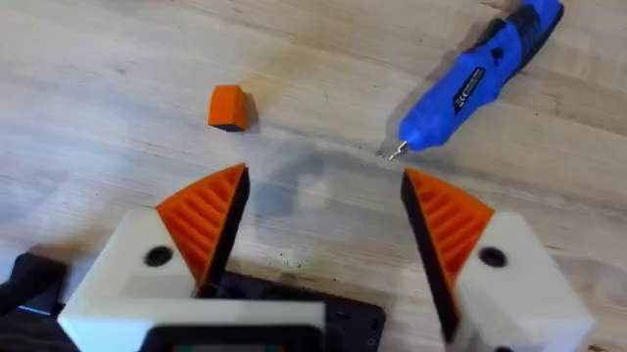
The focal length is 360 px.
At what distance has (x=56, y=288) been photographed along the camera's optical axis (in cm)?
34.7

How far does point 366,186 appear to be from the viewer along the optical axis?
1.219 ft

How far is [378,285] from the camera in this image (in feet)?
1.23

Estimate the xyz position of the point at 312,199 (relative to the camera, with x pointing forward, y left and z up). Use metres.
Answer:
(0.368, 0.005, -0.030)

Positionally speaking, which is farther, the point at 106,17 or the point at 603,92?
the point at 603,92

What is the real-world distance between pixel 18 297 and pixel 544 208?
51.6 cm

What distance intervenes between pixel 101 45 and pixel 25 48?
0.228ft

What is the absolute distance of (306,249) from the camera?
369mm

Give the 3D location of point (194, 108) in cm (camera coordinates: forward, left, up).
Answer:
(35.6, 12.2, 6.3)

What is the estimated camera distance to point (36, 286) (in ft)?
1.09

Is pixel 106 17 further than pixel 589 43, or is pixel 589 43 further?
pixel 589 43

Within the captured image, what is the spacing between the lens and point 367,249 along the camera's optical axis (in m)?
0.37

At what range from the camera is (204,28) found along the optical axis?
1.162 feet

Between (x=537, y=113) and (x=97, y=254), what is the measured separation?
1.561 ft

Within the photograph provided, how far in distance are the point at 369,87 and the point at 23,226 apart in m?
0.37

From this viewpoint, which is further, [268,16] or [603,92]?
[603,92]

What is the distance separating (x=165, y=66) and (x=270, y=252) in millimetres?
214

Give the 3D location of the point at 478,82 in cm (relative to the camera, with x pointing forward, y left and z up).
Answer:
(33.3, -15.0, 8.3)

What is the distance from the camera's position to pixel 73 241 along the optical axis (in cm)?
35.3

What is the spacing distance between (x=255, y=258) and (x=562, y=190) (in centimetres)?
33.6

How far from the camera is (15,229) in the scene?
34.9 centimetres
